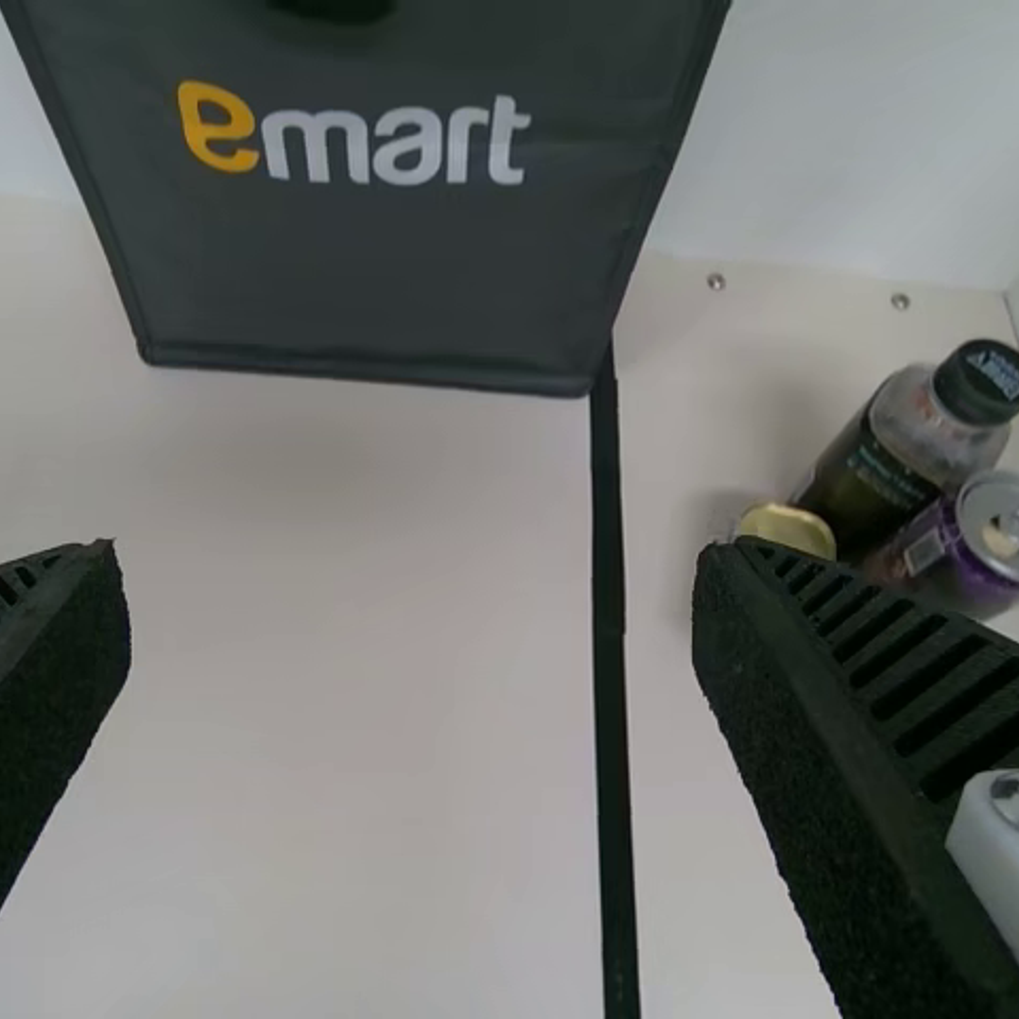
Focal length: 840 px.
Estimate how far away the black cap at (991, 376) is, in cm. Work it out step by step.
Physical size: about 4.2 cm
Opposite edges: (954, 414), (1017, 351)
Size in pixels = sqrt((1017 - 954)^2 + (414 - 351)^2) = 89 px
Distance = focal length * physical size / size in pixels = 840 * 4.2 / 89 = 39.6 cm
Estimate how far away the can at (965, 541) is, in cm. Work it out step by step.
Physical size: about 5.3 cm
Opposite edges: (938, 500), (1009, 606)
Size in pixels = sqrt((1009 - 938)^2 + (606 - 500)^2) = 128 px
Distance = focal length * physical size / size in pixels = 840 * 5.3 / 128 = 34.8 cm
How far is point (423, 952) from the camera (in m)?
0.398
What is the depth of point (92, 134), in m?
0.376
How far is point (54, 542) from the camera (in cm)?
47.6
